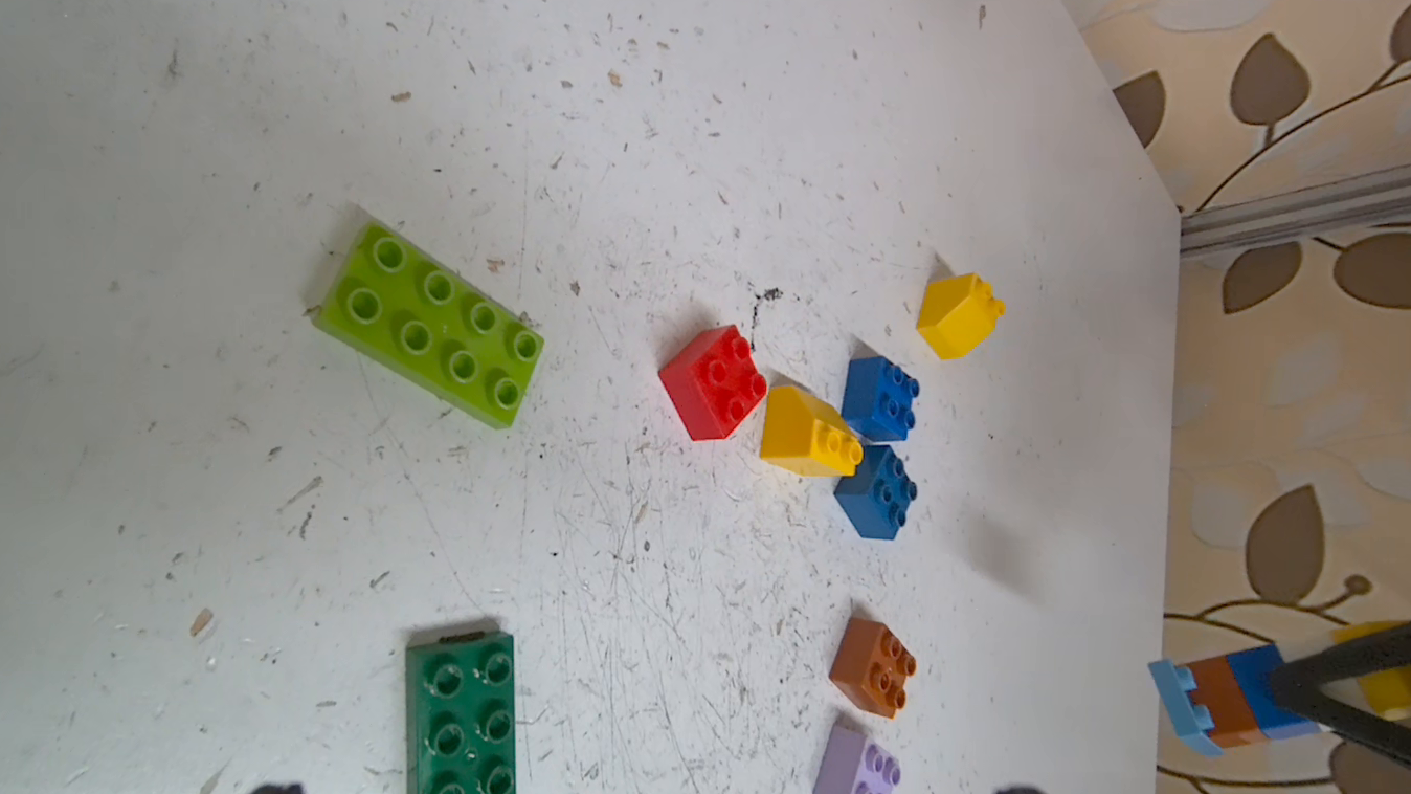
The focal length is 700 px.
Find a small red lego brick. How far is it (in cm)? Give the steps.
Location: (711, 378)
Edges: (693, 339), (737, 426)
Size in the image = sqrt((737 - 693)^2 + (426 - 339)^2) = 97 px
Real size: about 3.6 cm
Depth = focal length * real size / size in the image = 700 * 3.6 / 97 = 26.0 cm
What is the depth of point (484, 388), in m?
0.217
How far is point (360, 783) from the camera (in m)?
0.199
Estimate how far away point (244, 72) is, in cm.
18.9
